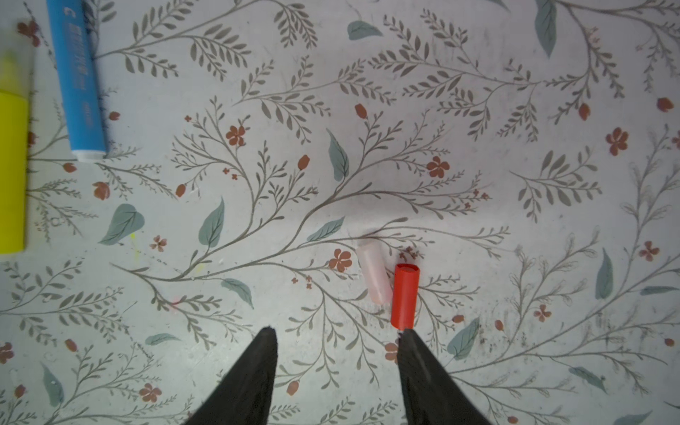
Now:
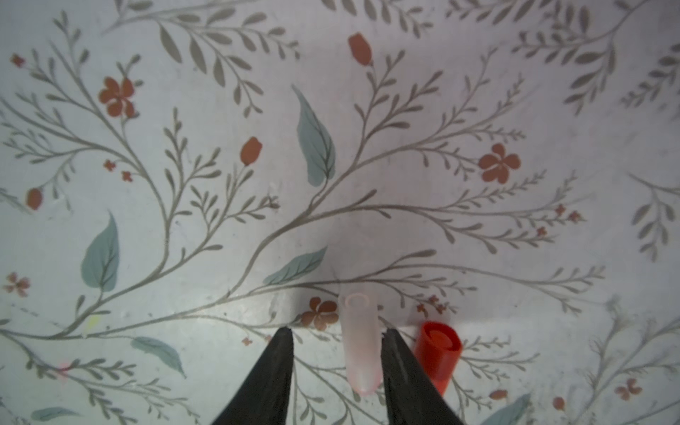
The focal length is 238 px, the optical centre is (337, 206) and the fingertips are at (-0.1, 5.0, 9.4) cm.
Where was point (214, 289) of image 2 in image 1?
[277, 245]
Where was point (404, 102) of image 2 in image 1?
[384, 136]
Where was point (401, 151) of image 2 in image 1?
[384, 161]
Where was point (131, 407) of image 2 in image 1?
[214, 332]
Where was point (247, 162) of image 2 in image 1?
[301, 168]
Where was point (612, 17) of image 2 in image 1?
[484, 94]
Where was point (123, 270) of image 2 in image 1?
[224, 233]
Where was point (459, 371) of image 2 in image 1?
[430, 301]
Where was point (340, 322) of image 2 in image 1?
[353, 265]
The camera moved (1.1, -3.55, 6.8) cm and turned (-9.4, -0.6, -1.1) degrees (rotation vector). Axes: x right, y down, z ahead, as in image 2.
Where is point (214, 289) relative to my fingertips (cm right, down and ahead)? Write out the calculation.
Match in image 1: (277, 245)
Lens distortion: small
Corrected for the turn = (277, 245) rotated by (9.4, 0.6, 1.1) degrees = (280, 204)
Parallax in y = 204 − 289 = -85 px
Pixels from centre = 204 − 206 = -2 px
Depth = (focal length × move down − pixels from centre × move ahead) ÷ parallax = (238 × (-3.55) − (-2) × 6.8) ÷ (-85) = (-844.9 − (-13.6)) ÷ (-85) = -831.3 ÷ (-85) = 9.8 cm
Right of the camera ≈ -5.1 cm
Down from the camera ≈ 3.2 cm
From the fingertips = (right, down, depth) − fingertips = (-5.1, 3.2, 9.8) − (-0.1, 5.0, 9.4) = (-5.0, -1.8, 0.4) cm
Between the fingers? maybe
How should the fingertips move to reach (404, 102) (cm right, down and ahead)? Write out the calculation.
Match in image 1: (384, 136)
Lens distortion: small, but non-square pixels can throw off triangulation
Depth by eye ≈ 8.4 cm
Right of the camera ≈ 2.4 cm
Down from the camera ≈ -3.4 cm
From the fingertips = (right, down, depth) − fingertips = (2.4, -3.4, 8.4) − (-0.1, 5.0, 9.4) = (2.5, -8.4, -1.0) cm
Between the fingers? no
